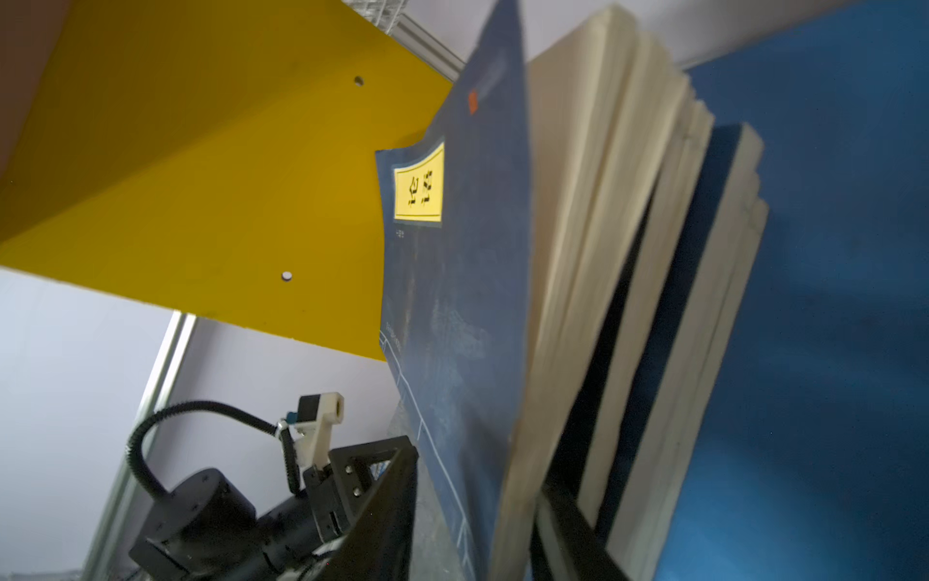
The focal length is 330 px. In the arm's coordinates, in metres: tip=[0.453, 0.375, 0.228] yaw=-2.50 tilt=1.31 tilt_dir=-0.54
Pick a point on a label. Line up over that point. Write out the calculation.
Label: at (417, 180)
Where the gripper would land: (466, 466)
Gap right in the image: about -0.008 m
Gap up in the image: about 0.116 m
Image right, in the arm's axes = (cos(yaw), sin(yaw)) = (cos(-2.50), sin(-2.50)) = (-0.801, -0.598)
Image up, in the arm's axes = (-sin(yaw), cos(yaw)) = (0.598, -0.801)
Move = gap right * image right + gap up * image up = -0.008 * (-0.801, -0.598) + 0.116 * (0.598, -0.801) = (0.076, -0.088) m
Goal = tip + move = (0.453, 0.375) + (0.076, -0.088) = (0.529, 0.287) m
Distance to move = sqrt(0.076^2 + (-0.088)^2) = 0.116 m
Lined up already (within 0.02 m)? 0.116 >= 0.02, so no
